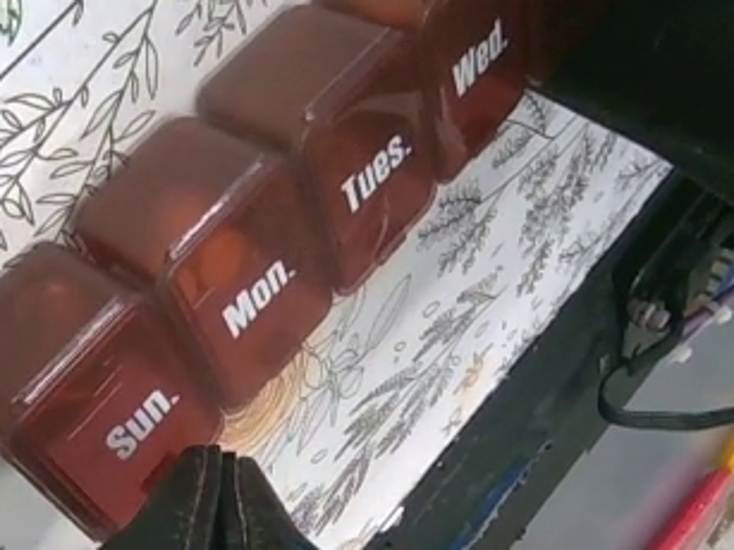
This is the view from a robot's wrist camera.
From the viewpoint of this photo, the spot at pixel (675, 515) is 736 mm away.
The range from the camera to the spot at pixel (421, 156) is 161 mm.
In the real scene, the spot at pixel (355, 273) and the spot at pixel (675, 515) are separated by 651 mm, point to point.
Measured from the camera, the spot at pixel (355, 273) is 158 mm away.
Judging by eye, the spot at pixel (65, 77) is 125 mm from the camera.
